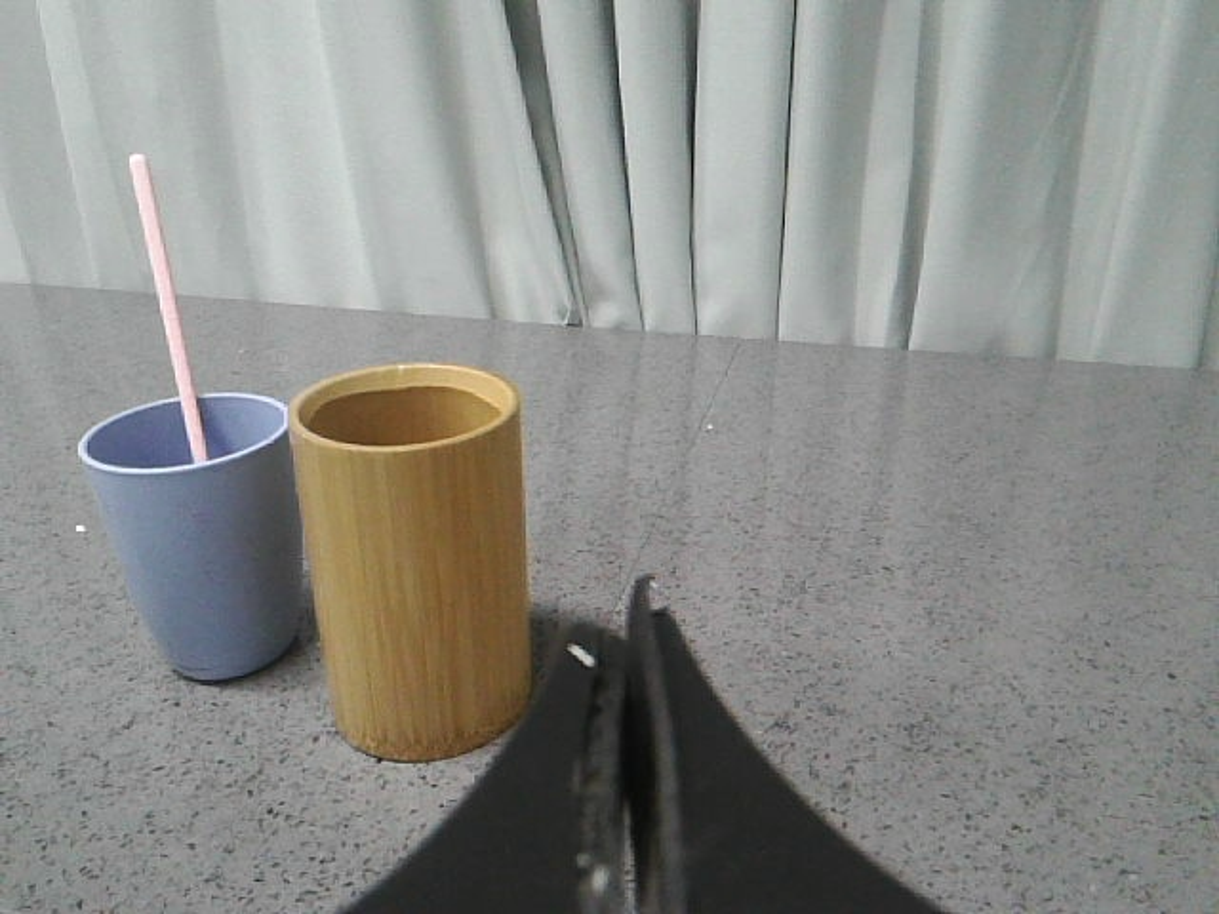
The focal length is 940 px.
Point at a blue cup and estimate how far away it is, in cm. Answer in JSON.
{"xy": [204, 534], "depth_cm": 36.0}
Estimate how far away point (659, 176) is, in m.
0.786
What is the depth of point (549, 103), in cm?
78.9
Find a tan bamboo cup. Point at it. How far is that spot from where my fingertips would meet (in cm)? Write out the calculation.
Where the fingertips would meet: pixel (627, 692), depth ≈ 11.7 cm
Tan bamboo cup: pixel (404, 448), depth ≈ 30.6 cm
Ahead = object depth - fingertip depth = 30.6 - 11.7 = 18.9 cm
Right of the fingertips ≈ -6.8 cm
Down from the fingertips ≈ -2.8 cm
Distance = sqrt(ahead^2 + right^2 + down^2) = sqrt(18.9^2 + (-6.8)^2 + (-2.8)^2) = 20.3 cm
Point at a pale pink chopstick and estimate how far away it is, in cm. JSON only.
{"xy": [141, 179], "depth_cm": 40.6}
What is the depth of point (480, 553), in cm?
33.3
